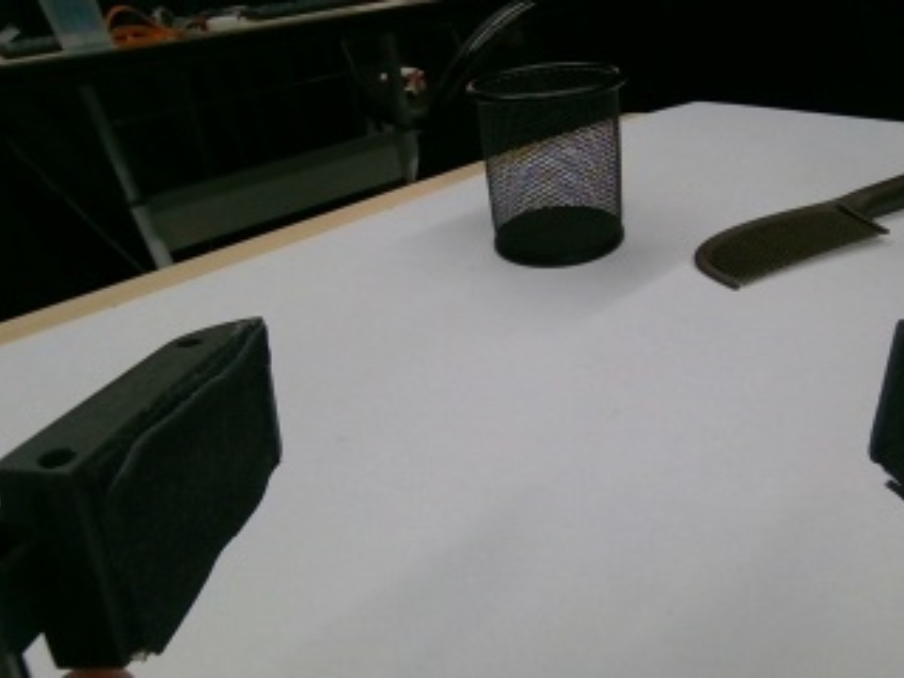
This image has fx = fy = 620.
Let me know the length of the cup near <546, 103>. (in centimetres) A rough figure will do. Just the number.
12
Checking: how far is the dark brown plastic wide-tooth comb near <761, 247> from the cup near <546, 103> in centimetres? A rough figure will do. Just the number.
15
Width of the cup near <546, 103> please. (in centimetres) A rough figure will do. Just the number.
8
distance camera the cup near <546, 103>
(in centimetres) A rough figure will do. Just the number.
32
